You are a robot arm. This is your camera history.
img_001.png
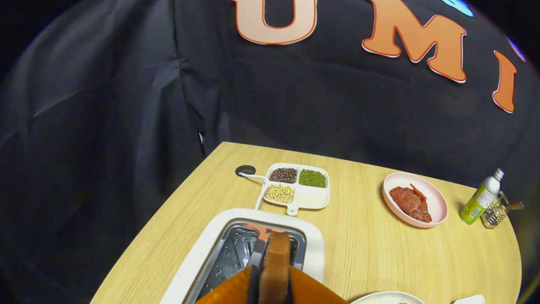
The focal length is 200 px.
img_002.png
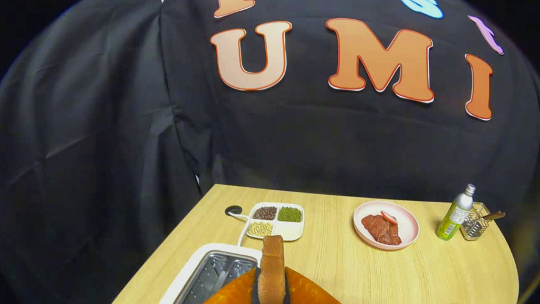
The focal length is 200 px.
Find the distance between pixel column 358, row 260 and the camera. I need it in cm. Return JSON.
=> {"result_cm": 37.8}
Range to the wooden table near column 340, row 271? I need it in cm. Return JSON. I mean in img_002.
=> {"result_cm": 35.5}
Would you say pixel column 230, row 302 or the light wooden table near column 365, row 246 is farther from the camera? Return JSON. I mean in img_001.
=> {"result": "light wooden table near column 365, row 246"}
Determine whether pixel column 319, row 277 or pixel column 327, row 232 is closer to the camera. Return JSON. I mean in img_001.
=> {"result": "pixel column 319, row 277"}
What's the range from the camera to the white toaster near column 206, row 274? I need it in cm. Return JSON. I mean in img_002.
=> {"result_cm": 22.4}
